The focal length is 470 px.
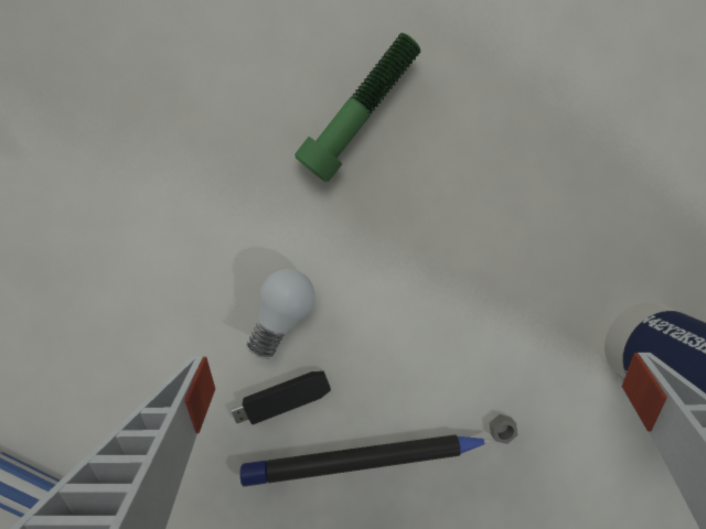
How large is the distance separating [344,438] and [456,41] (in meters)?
0.20

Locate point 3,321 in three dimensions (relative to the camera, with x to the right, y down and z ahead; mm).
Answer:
(-154, 25, 213)

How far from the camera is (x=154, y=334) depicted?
222mm

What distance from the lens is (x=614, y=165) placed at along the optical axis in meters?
0.23

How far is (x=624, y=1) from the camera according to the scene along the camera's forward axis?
213 mm

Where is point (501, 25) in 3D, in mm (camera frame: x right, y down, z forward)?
(66, -107, 209)

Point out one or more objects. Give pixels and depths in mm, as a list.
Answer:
- nut [507, 432]: 256 mm
- bolt [357, 109]: 195 mm
- pen [356, 459]: 240 mm
- bulb [280, 310]: 202 mm
- plug [282, 398]: 231 mm

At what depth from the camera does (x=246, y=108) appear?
204 millimetres

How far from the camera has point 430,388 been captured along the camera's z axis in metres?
0.25

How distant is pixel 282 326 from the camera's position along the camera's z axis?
0.683ft

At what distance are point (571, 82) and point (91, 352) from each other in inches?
10.09

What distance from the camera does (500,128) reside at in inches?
8.64

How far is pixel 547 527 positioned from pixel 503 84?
0.25 metres

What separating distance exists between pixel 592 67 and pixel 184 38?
0.600ft

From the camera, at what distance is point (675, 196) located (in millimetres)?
238
